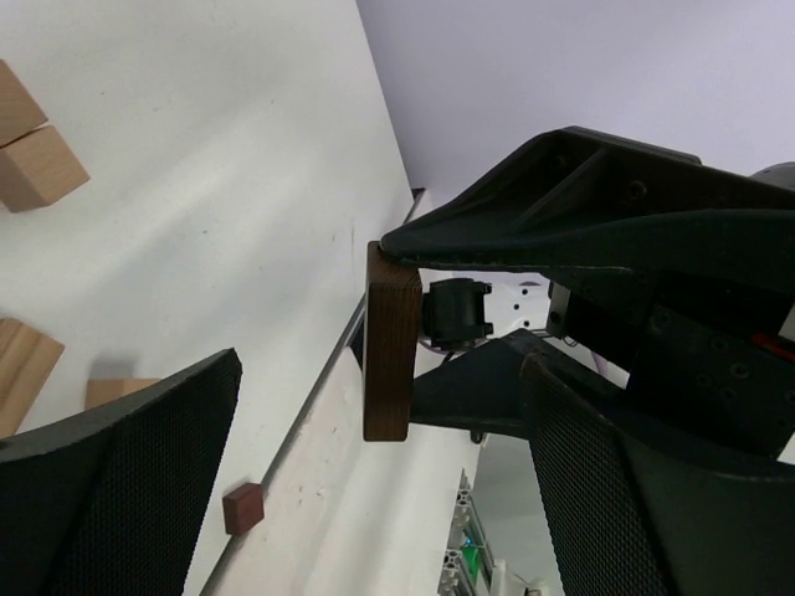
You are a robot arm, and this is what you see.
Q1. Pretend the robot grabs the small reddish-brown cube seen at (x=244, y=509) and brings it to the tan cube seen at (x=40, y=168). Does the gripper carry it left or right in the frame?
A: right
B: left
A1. B

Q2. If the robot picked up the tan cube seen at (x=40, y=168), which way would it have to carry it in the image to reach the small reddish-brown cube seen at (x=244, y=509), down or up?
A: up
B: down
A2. B

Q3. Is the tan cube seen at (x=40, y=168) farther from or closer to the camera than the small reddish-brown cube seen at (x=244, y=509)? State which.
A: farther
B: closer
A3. B

